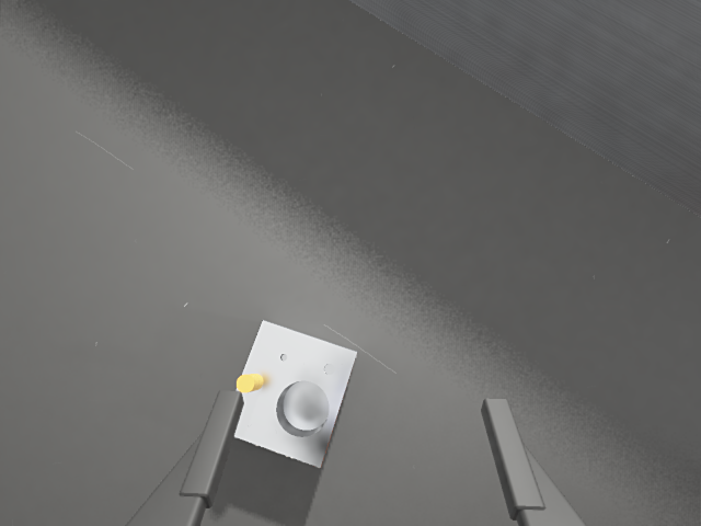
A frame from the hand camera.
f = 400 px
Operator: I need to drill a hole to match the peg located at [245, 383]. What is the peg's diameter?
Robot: About 0.011 meters
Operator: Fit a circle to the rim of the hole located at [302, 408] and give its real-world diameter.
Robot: About 0.035 meters
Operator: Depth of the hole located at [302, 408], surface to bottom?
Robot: About 0.029 meters
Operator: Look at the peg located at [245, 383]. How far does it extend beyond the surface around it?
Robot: About 0.026 meters
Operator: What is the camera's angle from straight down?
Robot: About 14 deg
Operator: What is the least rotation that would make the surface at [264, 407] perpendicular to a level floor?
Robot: About 90 deg
